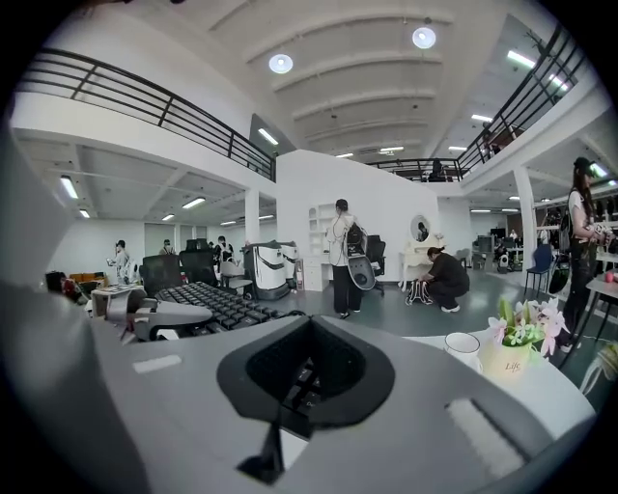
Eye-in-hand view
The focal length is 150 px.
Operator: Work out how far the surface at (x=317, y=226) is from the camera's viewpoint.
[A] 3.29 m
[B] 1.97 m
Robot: A
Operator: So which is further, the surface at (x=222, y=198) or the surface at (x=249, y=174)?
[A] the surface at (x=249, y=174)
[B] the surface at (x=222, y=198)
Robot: B
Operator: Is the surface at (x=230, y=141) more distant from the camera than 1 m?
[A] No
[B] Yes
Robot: B
